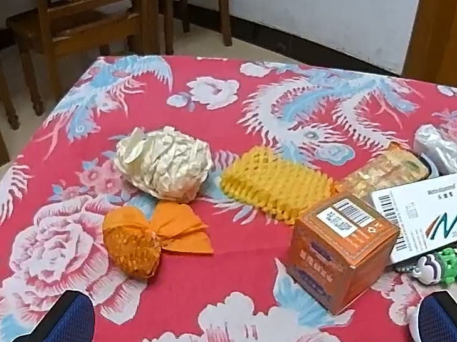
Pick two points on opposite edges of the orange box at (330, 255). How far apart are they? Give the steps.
Actual size ≈ 6.2 cm
Endpoints: (302, 286), (373, 209)
Apparent size = √((373 − 302)² + (286 − 209)²) = 105 px
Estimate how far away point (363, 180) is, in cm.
28.9
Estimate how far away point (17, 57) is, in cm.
186.0
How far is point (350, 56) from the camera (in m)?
1.649
